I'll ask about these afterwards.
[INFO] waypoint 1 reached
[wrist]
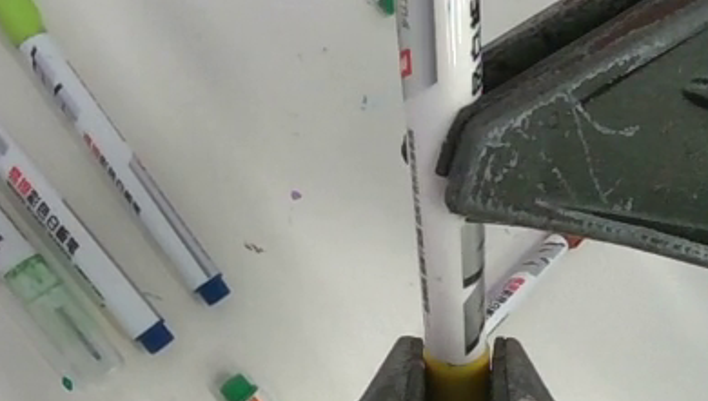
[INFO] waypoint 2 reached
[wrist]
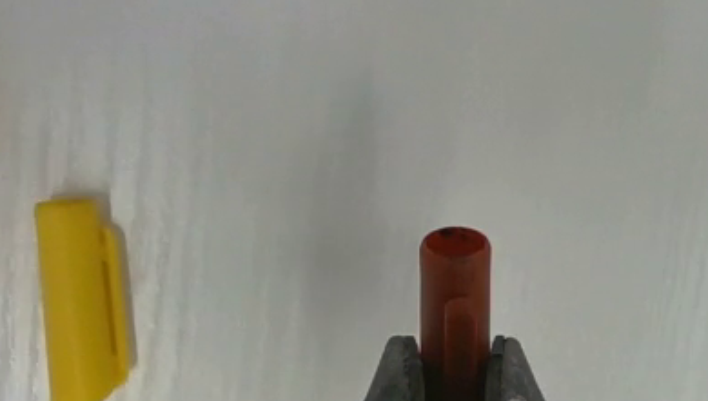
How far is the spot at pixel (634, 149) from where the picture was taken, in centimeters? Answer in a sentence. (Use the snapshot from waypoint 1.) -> The spot at pixel (634, 149) is at a depth of 10.7 centimetres.
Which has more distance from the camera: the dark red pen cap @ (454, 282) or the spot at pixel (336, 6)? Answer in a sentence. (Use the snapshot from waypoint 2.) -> Of the spot at pixel (336, 6) and the dark red pen cap @ (454, 282), the camera is farther from the spot at pixel (336, 6).
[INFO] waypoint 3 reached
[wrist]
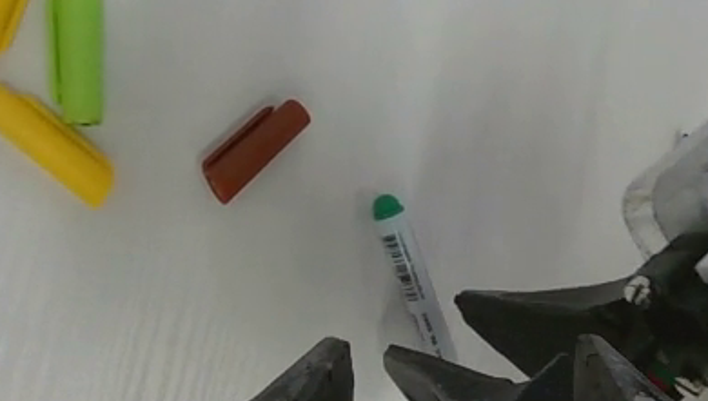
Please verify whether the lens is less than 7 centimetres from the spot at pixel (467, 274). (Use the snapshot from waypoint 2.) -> No.
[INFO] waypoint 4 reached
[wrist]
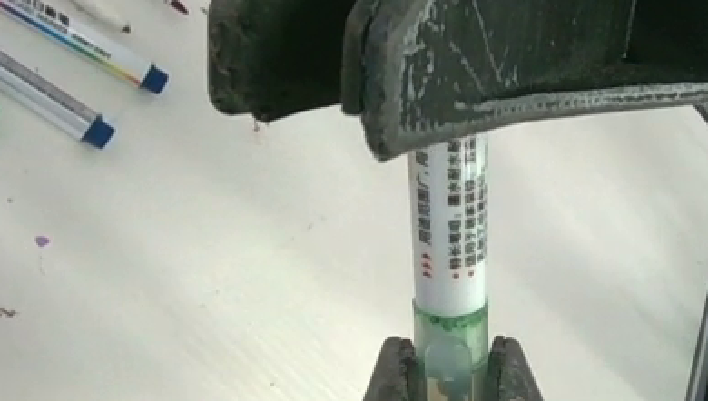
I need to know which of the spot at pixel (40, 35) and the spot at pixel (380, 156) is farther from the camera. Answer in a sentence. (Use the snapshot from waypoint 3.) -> Of the spot at pixel (40, 35) and the spot at pixel (380, 156), the one sitting further away is the spot at pixel (380, 156).
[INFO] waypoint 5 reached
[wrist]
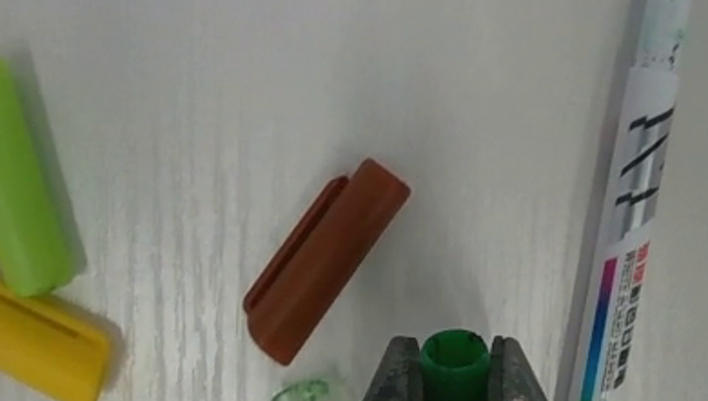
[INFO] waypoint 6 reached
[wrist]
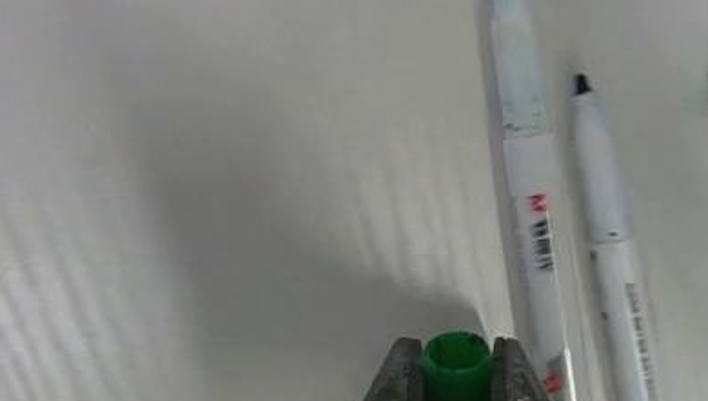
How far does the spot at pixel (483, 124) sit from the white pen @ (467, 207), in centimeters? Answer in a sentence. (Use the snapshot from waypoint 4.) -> The distance separating the white pen @ (467, 207) and the spot at pixel (483, 124) is roughly 1.4 centimetres.
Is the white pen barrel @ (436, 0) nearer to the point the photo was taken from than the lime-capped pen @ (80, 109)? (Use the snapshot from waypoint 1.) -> Yes.
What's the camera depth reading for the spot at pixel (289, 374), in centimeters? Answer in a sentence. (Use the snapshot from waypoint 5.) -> From the lens, the spot at pixel (289, 374) is about 16.1 centimetres away.
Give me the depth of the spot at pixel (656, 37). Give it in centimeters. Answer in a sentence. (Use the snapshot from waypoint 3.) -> The depth at the spot at pixel (656, 37) is 35.9 centimetres.
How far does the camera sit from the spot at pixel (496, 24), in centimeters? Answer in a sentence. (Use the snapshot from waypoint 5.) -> The distance from the camera to the spot at pixel (496, 24) comes out to 15.1 centimetres.
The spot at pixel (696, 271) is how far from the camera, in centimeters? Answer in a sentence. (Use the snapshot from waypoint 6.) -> The depth at the spot at pixel (696, 271) is 15.8 centimetres.
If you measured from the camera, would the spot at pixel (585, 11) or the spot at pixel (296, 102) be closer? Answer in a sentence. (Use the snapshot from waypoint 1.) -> In the depth comparison of the spot at pixel (585, 11) and the spot at pixel (296, 102), the closer one is the spot at pixel (585, 11).
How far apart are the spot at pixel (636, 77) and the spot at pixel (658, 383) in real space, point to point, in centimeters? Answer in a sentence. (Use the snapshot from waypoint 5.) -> distance from the spot at pixel (636, 77) to the spot at pixel (658, 383) is roughly 6.5 centimetres
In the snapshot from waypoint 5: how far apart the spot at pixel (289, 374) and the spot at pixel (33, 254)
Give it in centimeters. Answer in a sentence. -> The vector from the spot at pixel (289, 374) to the spot at pixel (33, 254) has a length of 5.2 centimetres.
